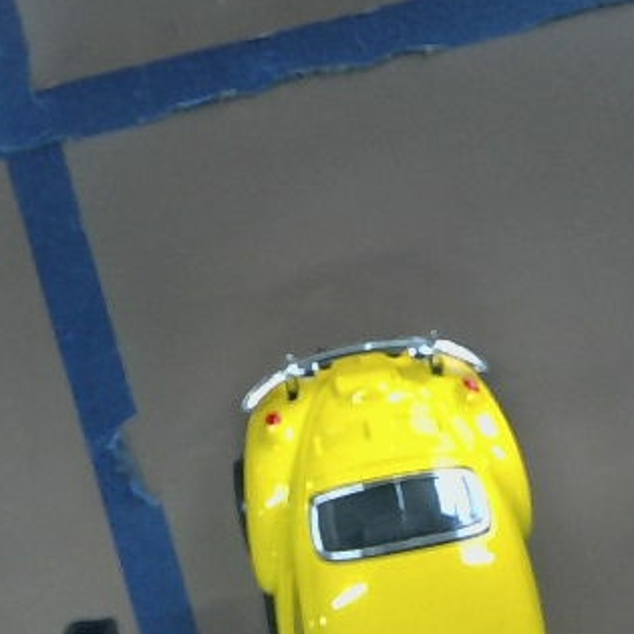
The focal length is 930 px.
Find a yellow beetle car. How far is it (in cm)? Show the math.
Position in the image: (381, 478)
Edge pixels: (258, 585), (528, 553)
Apparent size = sqrt((528 - 258)^2 + (585 - 553)^2) = 272 px
Actual size: about 4.4 cm
Distance = focal length * actual size / apparent size = 930 * 4.4 / 272 = 15.0 cm
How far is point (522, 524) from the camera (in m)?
0.153
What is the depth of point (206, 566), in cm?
17.0
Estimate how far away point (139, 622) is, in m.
0.169
